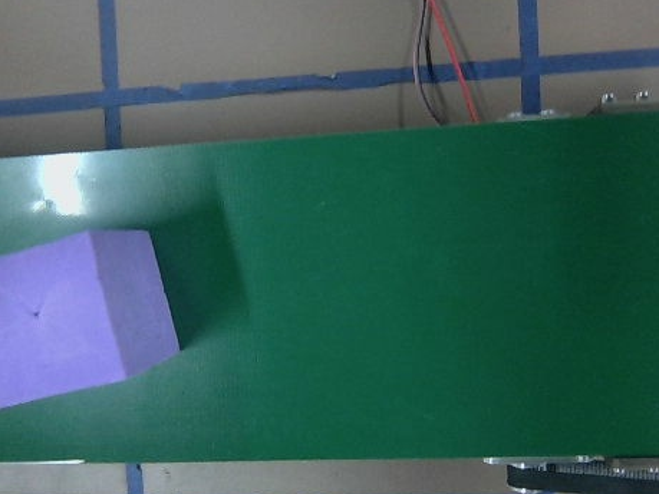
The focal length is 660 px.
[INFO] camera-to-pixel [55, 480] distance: 40.0 cm
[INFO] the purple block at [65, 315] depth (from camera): 27.1 cm
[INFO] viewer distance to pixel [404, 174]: 29.9 cm
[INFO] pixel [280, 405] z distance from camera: 30.4 cm
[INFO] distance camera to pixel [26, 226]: 32.1 cm
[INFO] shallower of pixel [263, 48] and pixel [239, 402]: pixel [239, 402]
